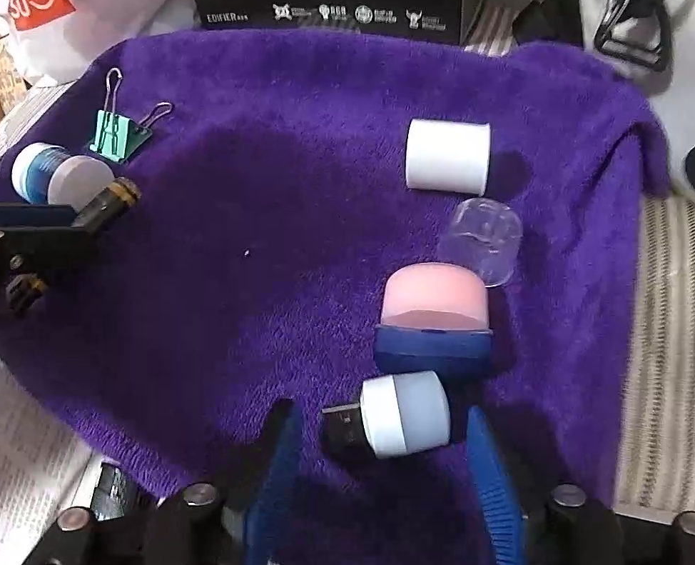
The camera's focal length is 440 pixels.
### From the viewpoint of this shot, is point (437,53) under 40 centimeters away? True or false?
true

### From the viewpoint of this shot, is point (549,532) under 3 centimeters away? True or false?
false

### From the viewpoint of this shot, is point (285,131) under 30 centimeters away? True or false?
true

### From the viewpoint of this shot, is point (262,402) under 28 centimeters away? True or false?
true

